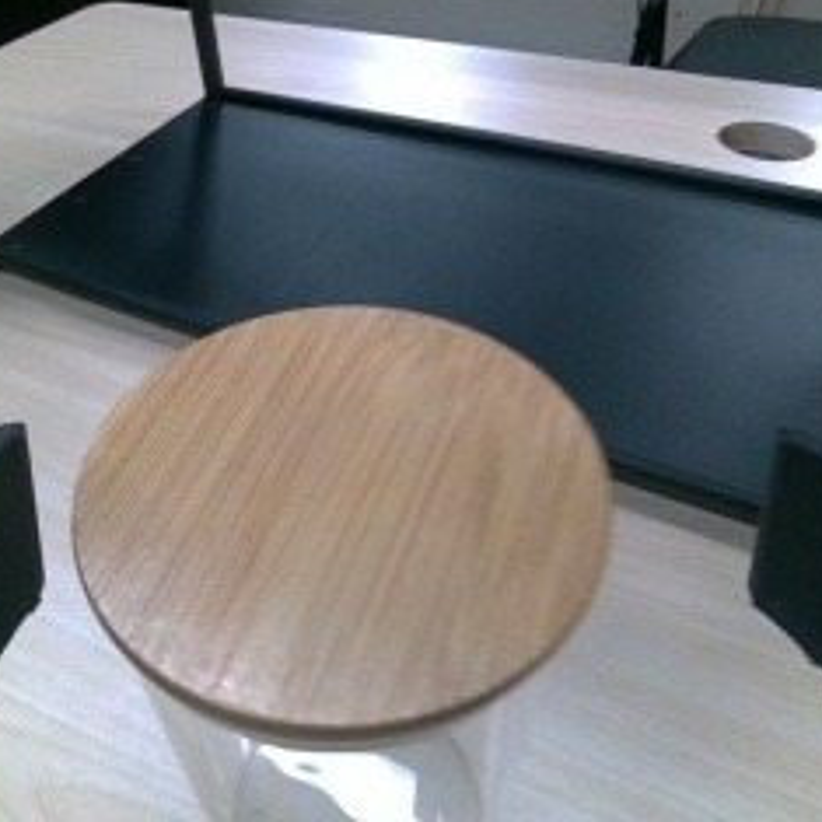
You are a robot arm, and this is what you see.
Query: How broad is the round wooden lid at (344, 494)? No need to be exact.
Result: 6 centimetres
